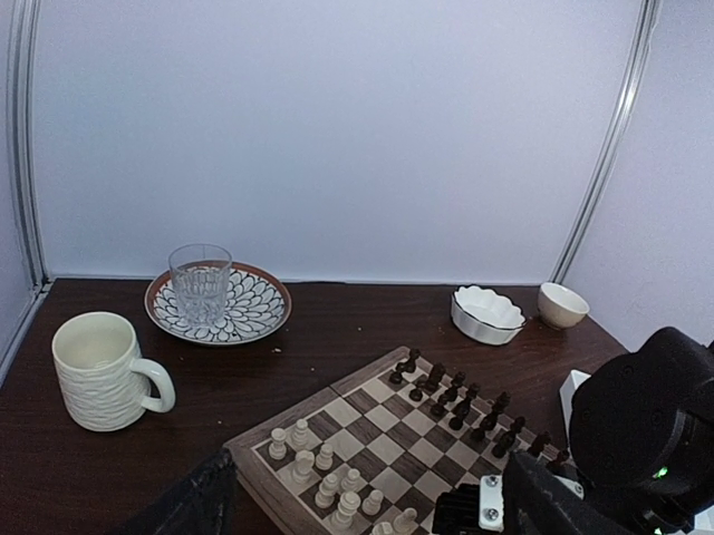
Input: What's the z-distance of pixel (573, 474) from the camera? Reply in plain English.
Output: 20.8 centimeters from the camera.
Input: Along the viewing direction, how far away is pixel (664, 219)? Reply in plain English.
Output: Estimated at 67.2 centimeters.
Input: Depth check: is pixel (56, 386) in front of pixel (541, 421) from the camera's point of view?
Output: yes
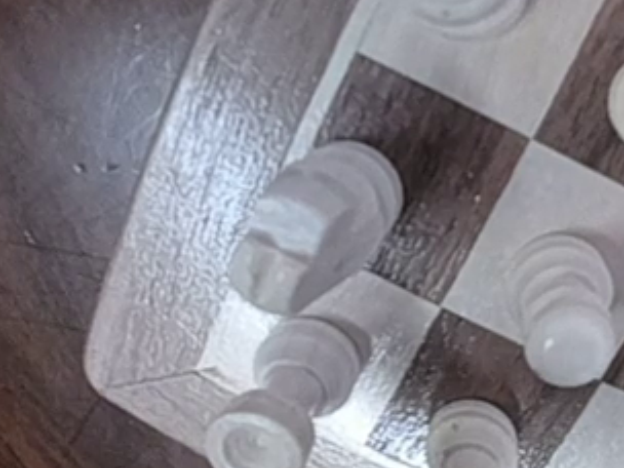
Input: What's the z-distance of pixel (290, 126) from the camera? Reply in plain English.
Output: 10.7 centimeters from the camera.
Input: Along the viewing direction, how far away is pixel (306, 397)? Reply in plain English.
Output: Estimated at 10.3 centimeters.
